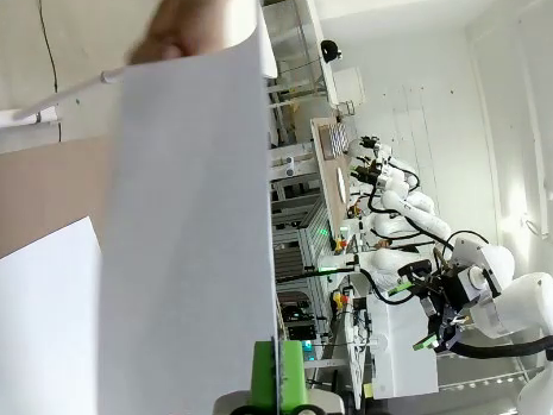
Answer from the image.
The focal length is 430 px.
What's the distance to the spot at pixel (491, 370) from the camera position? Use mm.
4325 millimetres
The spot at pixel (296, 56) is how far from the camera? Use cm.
375.4 centimetres
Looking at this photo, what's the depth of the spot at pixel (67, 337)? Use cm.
31.6 centimetres
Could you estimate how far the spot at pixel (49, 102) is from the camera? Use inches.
50.9 inches
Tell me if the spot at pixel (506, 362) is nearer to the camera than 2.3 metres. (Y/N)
N
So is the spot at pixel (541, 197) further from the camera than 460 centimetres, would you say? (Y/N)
N
